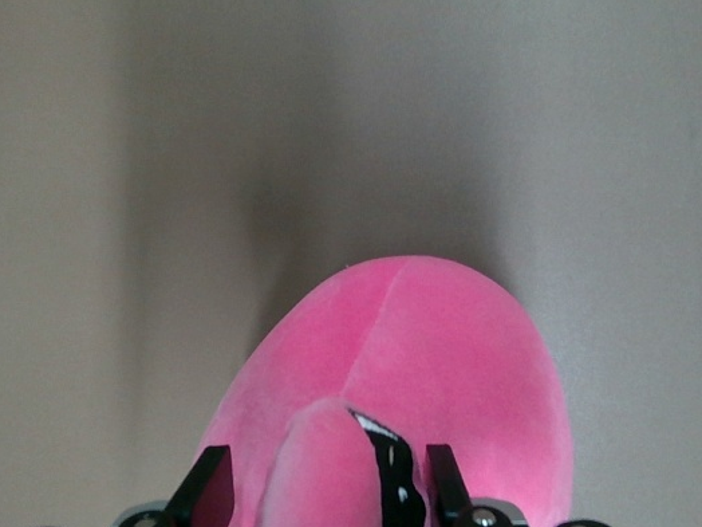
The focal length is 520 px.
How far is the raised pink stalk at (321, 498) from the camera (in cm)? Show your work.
Actual size: about 2.7 cm
Opposite edges: (263, 498), (379, 498)
Apparent size = 379 - 263 = 116 px
Depth = focal length * actual size / apparent size = 520 * 2.7 / 116 = 12.1 cm
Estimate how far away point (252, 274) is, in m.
0.300
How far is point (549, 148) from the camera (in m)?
0.269
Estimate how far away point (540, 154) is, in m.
0.270
